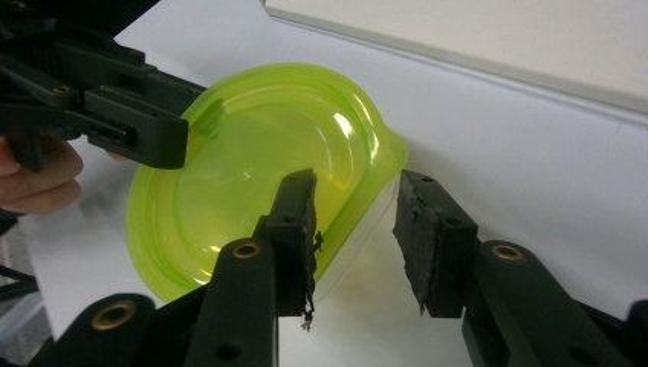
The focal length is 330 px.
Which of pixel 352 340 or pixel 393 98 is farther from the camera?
pixel 393 98

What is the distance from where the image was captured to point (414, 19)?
8.29 inches

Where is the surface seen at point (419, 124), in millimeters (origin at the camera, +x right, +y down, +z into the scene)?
(54, -33, 185)

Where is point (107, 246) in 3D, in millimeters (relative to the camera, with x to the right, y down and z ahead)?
(-145, 43, 221)

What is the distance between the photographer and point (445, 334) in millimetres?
130

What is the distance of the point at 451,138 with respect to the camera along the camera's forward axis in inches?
6.84

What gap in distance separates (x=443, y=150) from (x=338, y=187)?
89 mm

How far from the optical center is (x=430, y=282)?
7.8 cm

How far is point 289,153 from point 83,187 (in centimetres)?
23.4

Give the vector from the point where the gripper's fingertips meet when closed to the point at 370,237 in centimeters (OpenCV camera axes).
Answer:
(1.4, 2.0, 4.9)

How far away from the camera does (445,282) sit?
0.250ft

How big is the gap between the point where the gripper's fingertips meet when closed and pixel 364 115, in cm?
2.9

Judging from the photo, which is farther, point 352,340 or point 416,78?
point 416,78

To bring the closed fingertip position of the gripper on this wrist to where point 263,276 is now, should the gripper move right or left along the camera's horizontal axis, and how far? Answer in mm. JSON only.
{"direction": "left", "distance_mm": 20}

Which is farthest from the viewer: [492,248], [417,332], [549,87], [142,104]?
[549,87]

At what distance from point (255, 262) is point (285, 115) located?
8.0cm

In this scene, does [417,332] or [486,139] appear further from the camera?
[486,139]

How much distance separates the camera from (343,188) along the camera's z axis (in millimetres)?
105

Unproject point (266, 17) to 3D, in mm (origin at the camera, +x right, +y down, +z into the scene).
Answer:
(-52, -153, 305)

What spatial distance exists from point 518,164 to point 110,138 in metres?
0.17

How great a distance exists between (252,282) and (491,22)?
0.20m

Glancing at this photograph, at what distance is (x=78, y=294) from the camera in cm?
20.8

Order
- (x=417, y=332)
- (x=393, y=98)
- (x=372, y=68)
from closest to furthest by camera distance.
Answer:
(x=417, y=332) < (x=393, y=98) < (x=372, y=68)

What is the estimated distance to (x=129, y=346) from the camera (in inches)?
1.97

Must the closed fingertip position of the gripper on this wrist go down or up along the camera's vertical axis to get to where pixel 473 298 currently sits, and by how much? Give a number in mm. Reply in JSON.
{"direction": "down", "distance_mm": 18}

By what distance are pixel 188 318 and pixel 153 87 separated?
0.437 ft

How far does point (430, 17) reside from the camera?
0.678ft
